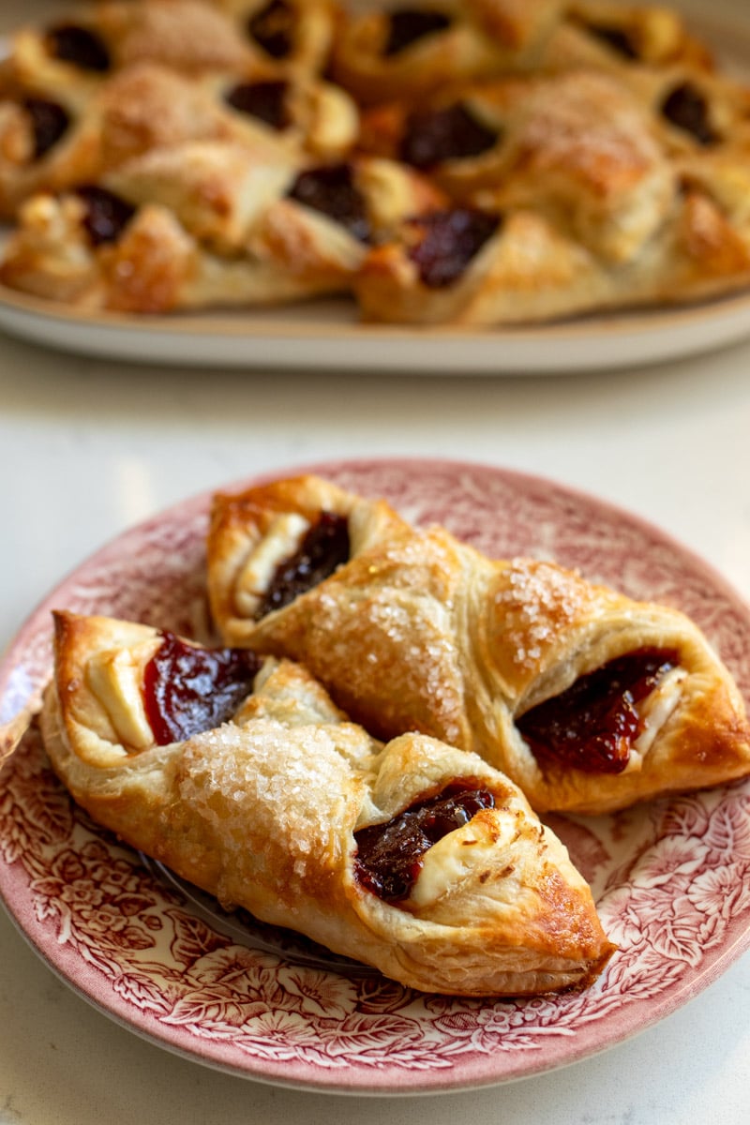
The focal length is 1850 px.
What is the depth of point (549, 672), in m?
0.349
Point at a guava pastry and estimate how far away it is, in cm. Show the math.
Pixel: (315, 816)
Edge pixels: (54, 676), (603, 964)
Apparent size = sqrt((603 - 54)**2 + (964 - 676)**2) = 620 px
True size ~ 10.9 cm
Depth = focal length * true size / apparent size = 1850 * 10.9 / 620 = 32.5 cm
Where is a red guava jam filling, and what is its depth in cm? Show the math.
Pixel: (597, 713)
Edge pixels: (537, 758), (676, 652)
Apparent size = sqrt((676 - 537)**2 + (758 - 652)**2) = 175 px
True size ~ 3.3 cm
Depth = focal length * true size / apparent size = 1850 * 3.3 / 175 = 34.9 cm
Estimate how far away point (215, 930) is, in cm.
33.2
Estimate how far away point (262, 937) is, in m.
0.332
